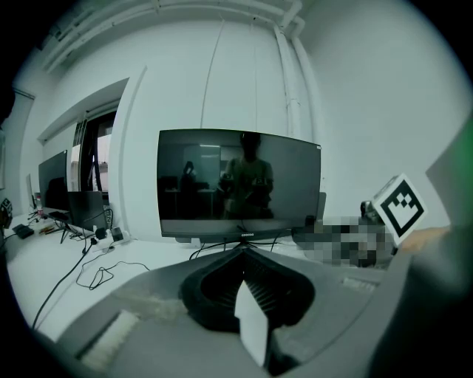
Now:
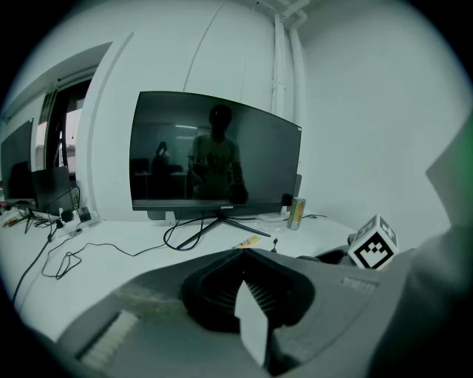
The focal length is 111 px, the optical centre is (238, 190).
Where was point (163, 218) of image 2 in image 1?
[189, 241]
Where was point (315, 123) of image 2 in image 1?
[335, 134]
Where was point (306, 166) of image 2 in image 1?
[330, 182]
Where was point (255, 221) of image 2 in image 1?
[278, 244]
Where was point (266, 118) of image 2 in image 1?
[283, 142]
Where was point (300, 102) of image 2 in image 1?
[317, 115]
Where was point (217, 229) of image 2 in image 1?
hidden
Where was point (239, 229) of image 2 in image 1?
hidden
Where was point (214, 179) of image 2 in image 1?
[236, 207]
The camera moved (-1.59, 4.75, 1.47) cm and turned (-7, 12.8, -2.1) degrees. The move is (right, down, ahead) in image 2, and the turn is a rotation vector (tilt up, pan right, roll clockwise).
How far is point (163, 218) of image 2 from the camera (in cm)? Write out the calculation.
In image 1: (189, 241)
Lens distortion: too large to triangulate
Depth by eye ~ 39.0 cm
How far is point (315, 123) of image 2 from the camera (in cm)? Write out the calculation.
In image 1: (335, 134)
Lens distortion: too large to triangulate
Depth by eye ~ 67.5 cm
